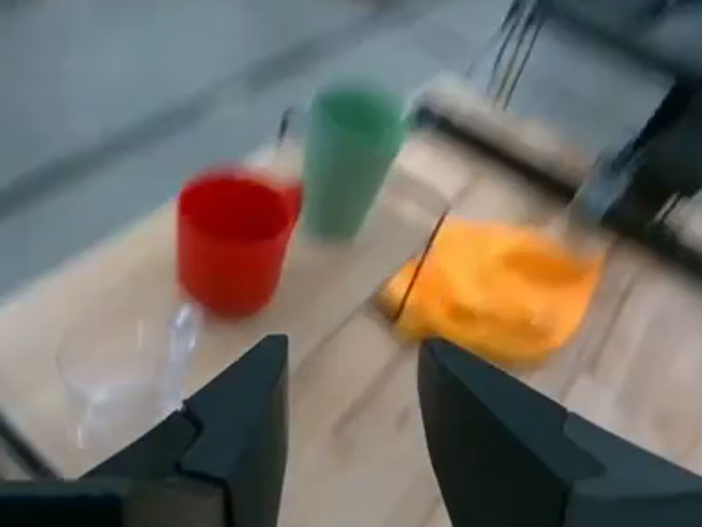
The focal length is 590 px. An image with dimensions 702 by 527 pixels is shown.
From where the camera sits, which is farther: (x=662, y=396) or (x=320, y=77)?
(x=320, y=77)

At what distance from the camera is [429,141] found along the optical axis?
1021mm

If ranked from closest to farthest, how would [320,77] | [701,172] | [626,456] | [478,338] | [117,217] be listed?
[626,456]
[478,338]
[701,172]
[117,217]
[320,77]

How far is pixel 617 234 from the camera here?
94.2cm

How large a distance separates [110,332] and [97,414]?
6.2 cm

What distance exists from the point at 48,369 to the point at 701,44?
1.20 meters

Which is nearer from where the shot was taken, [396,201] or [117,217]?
[396,201]

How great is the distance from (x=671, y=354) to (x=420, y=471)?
0.42m

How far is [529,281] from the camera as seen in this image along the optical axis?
0.80 m

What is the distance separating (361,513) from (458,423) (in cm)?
46.7

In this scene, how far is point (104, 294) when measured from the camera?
41.9cm

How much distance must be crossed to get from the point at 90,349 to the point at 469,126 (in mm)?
829

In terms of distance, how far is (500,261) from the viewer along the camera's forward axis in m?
0.80

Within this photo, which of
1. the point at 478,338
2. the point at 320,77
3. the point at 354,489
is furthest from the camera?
the point at 320,77

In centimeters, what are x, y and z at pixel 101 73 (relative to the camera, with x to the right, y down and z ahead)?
(-90.8, -68.8, 206.1)

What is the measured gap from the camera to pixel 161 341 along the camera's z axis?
0.41m

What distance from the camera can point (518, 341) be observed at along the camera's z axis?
0.70m

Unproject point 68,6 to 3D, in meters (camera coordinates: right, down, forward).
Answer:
(-1.142, -1.039, 2.273)

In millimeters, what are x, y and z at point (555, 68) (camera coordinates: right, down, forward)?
(902, -869, 2692)

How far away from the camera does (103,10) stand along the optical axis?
2.31 metres

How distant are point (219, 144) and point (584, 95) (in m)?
1.60

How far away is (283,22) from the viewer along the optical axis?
8.310ft

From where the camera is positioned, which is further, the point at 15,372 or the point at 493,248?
the point at 493,248
